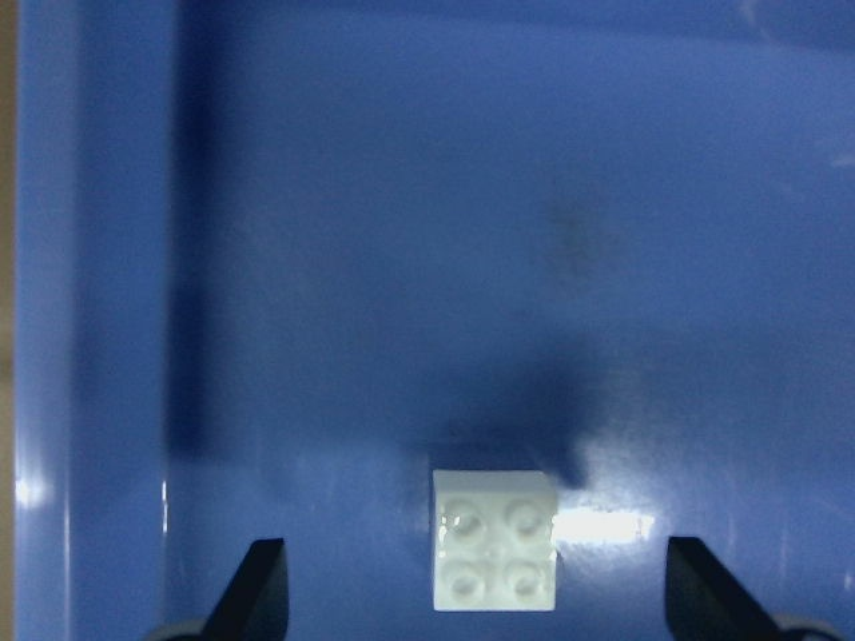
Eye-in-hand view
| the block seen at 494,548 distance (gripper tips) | 0.4 centimeters |
